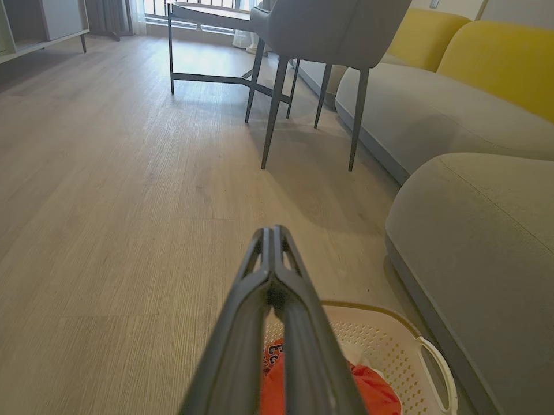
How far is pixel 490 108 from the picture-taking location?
977mm

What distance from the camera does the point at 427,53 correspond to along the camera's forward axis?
5.765 feet

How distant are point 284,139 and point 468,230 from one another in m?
0.979

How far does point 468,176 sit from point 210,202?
2.260 ft

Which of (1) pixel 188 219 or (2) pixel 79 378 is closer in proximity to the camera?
(2) pixel 79 378

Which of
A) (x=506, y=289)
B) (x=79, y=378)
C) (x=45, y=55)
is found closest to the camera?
(x=506, y=289)

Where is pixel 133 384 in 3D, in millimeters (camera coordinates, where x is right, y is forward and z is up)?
(-240, 471, -295)

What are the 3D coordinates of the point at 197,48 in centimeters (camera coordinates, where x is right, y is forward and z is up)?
(-79.3, 274.8, 158.9)

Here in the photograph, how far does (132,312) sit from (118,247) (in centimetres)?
20.2

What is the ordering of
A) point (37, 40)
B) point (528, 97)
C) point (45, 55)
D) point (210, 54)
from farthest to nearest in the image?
point (210, 54), point (45, 55), point (37, 40), point (528, 97)

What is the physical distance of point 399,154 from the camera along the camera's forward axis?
1078 millimetres

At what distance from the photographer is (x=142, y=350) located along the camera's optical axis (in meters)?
0.518

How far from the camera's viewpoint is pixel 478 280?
1.528 ft

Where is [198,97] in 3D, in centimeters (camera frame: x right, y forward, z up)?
(-46.9, 165.5, 65.5)

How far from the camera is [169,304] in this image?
1.986ft

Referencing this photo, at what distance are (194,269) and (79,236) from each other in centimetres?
32.1

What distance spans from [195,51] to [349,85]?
72.14 inches

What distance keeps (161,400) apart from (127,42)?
3118 mm

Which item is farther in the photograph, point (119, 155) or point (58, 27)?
point (58, 27)

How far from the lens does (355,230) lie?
885 mm

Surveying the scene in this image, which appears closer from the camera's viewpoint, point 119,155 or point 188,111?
point 119,155

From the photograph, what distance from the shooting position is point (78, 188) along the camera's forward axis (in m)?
0.869

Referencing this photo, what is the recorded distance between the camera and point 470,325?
0.476m
